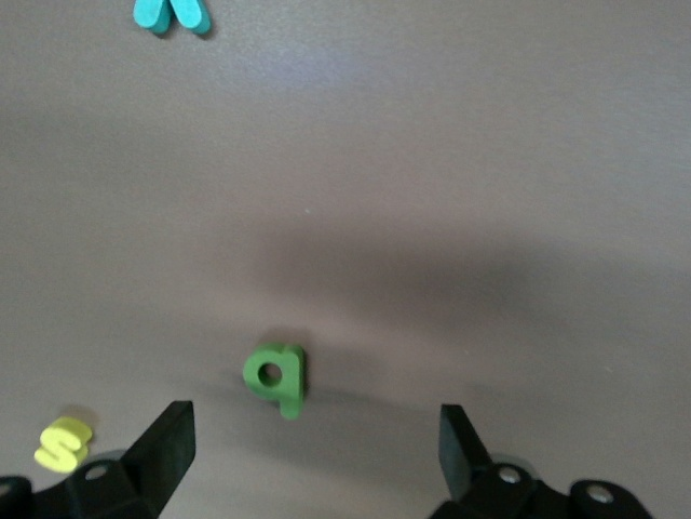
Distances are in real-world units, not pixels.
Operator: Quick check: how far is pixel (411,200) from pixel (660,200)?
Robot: Around 9.3 cm.
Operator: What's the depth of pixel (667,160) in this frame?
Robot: Roughly 15.2 cm.
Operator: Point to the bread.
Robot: I'd need a view that shows the bread, and this one doesn't.
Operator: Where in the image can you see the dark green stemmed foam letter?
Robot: (276,375)
